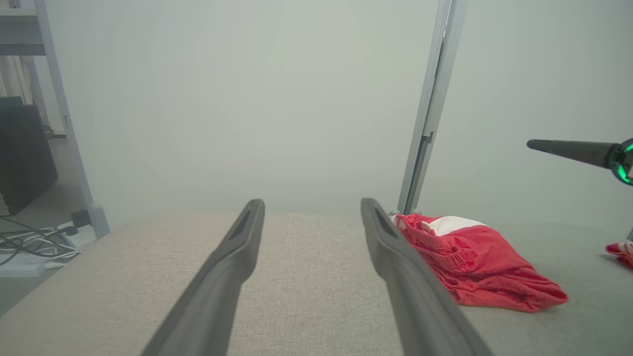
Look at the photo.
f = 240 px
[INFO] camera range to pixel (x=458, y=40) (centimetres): 63.1
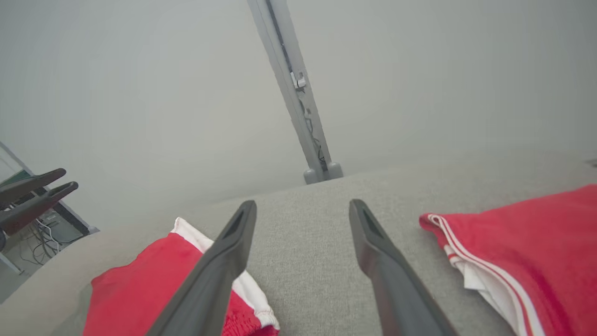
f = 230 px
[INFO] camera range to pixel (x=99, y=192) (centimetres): 84.3
